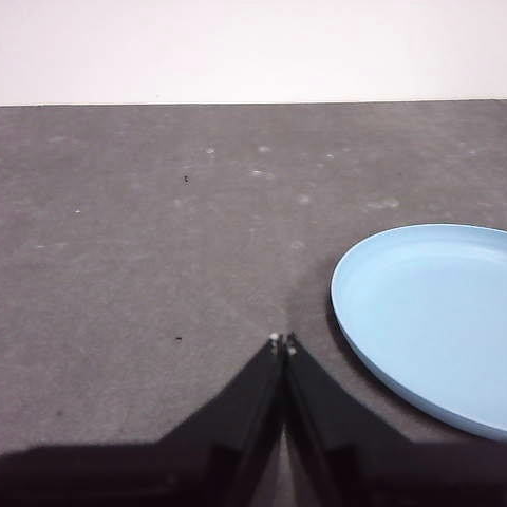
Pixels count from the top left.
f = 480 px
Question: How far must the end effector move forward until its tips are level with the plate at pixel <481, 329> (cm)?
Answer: Approximately 16.4 centimetres

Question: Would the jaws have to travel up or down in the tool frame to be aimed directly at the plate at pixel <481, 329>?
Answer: Down

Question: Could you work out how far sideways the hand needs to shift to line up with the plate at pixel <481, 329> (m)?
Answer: Right 0.130 metres

